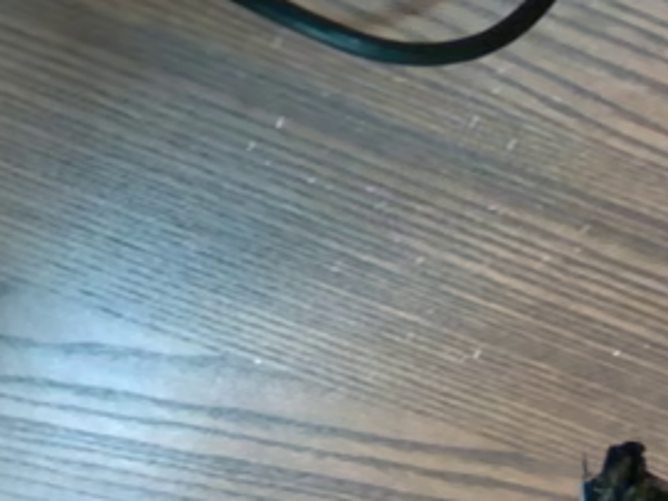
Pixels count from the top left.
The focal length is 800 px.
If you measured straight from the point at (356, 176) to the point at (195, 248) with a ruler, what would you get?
My estimate is 5.3 centimetres.
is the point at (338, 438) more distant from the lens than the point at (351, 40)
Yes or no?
Yes.
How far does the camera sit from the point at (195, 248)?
It's about 24.1 centimetres away.
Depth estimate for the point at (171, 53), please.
I'd estimate 21.3 centimetres.
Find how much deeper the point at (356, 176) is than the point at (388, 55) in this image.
The point at (356, 176) is farther by 7.7 centimetres.
